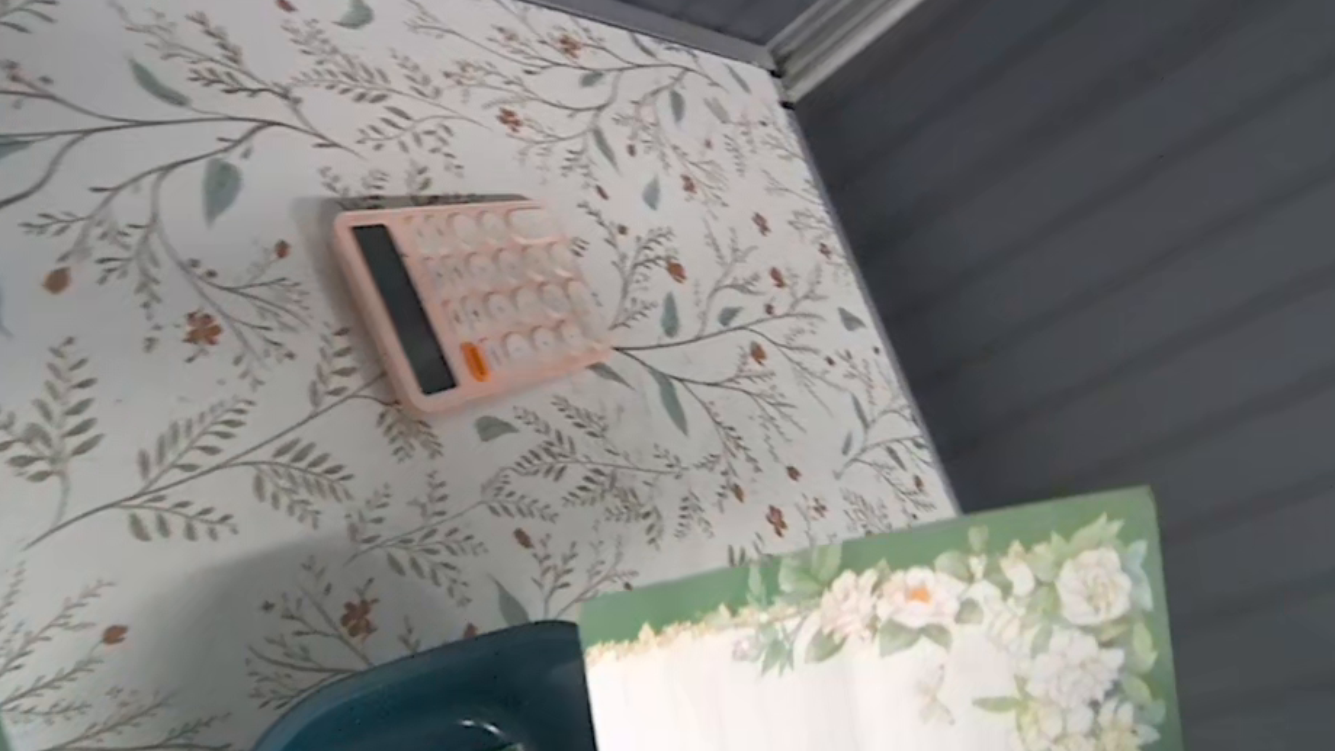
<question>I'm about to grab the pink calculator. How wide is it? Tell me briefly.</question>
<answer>In reality, the pink calculator is 8.7 centimeters wide.</answer>
